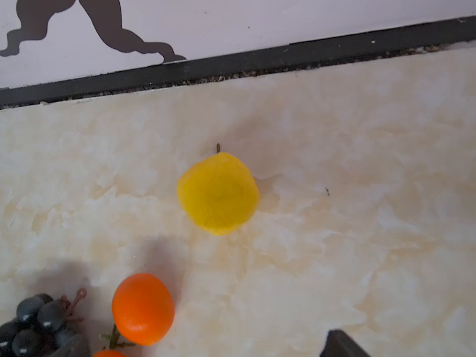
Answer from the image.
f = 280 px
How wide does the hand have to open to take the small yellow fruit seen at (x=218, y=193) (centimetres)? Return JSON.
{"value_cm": 5.0}
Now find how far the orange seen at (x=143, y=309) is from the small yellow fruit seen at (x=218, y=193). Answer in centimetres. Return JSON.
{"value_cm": 8.6}
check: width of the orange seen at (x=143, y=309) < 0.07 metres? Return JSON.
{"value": true}
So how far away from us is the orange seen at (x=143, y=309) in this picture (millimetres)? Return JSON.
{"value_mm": 184}
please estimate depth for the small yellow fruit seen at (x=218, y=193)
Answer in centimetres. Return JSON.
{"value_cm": 17.9}
